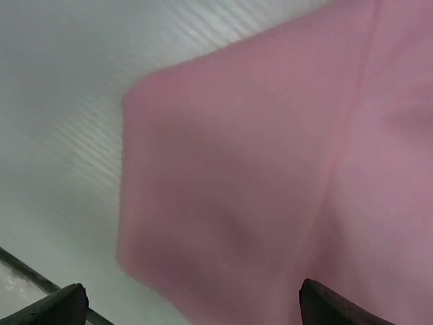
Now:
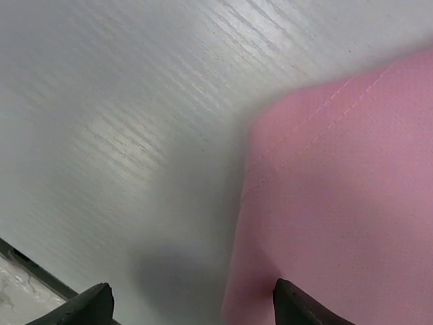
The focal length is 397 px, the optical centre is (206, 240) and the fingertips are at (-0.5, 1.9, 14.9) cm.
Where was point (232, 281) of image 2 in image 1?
[123, 226]
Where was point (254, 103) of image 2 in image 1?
[126, 80]
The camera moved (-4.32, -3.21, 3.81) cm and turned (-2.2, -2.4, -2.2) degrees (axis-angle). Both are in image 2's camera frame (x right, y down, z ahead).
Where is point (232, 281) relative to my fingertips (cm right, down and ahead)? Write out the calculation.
Match in image 1: (123, 226)
Lens distortion: small
Corrected for the turn = (123, 226) rotated by (2.2, 2.4, 2.2) degrees = (141, 208)
Parallax in x = 141 - 232 = -91 px
Pixels from centre = 141 - 206 = -65 px
Depth = (focal length × move right - pixels from centre × move ahead) / parallax = (397 × (-4.32) - (-65) × 3.81) / (-91) = (-1715.04 - (-247.65)) / (-91) = -1467.39 / (-91) = 16.1 cm
Right of the camera = (x - centre x) × depth / focal length = (232 - 206) × 16.1 / 397 = 1.1 cm
Down from the camera = (y - centre y) × depth / focal length = (281 - 240) × 16.1 / 397 = 1.7 cm
Offset = (right, down, depth) - fingertips = (1.1, 1.7, 16.1) - (-0.5, 1.9, 14.9) = (1.6, -0.2, 1.2) cm
Between the fingers? maybe
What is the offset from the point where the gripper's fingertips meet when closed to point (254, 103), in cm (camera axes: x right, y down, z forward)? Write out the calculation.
Match in image 1: (126, 80)
Lens distortion: small
Corrected for the turn = (126, 80) rotated by (2.2, 2.4, 2.2) degrees = (149, 61)
Parallax in x = 149 - 254 = -105 px
Pixels from centre = 149 - 206 = -57 px
Depth = (focal length × move right - pixels from centre × move ahead) / parallax = (397 × (-4.32) - (-57) × 3.81) / (-105) = (-1715.04 - (-217.17)) / (-105) = -1497.87 / (-105) = 14.3 cm
Right of the camera = (x - centre x) × depth / focal length = (254 - 206) × 14.3 / 397 = 1.7 cm
Down from the camera = (y - centre y) × depth / focal length = (103 - 240) × 14.3 / 397 = -4.9 cm
Offset = (right, down, depth) - fingertips = (1.7, -4.9, 14.3) - (-0.5, 1.9, 14.9) = (2.2, -6.8, -0.6) cm
Between the fingers? no
